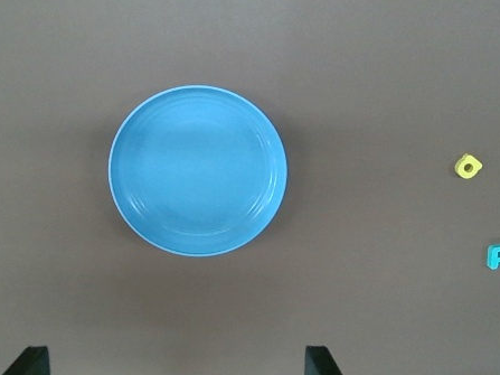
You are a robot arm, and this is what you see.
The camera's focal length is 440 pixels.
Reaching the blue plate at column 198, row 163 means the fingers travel 1 millimetre right, 65 millimetres up and 339 millimetres forward.
